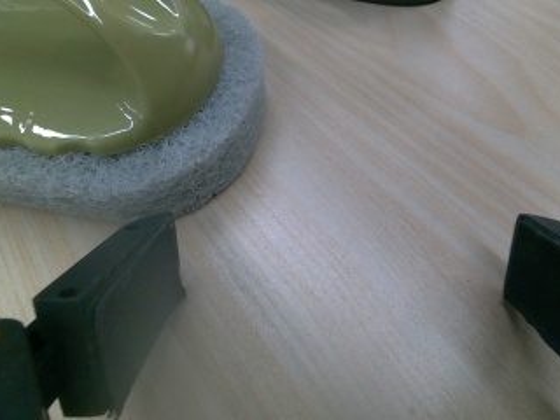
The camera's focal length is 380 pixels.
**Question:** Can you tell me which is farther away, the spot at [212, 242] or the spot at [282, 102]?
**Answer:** the spot at [282, 102]

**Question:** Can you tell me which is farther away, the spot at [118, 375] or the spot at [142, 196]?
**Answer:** the spot at [142, 196]

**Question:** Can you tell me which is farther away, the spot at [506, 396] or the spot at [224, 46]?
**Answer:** the spot at [224, 46]

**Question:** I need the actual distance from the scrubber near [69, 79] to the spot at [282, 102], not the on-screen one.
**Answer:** 6.3 cm

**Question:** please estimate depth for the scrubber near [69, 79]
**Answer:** 9.5 cm

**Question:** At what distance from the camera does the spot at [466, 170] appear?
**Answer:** 11.4 cm

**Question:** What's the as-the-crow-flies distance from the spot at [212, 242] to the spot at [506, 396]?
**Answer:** 8.3 cm

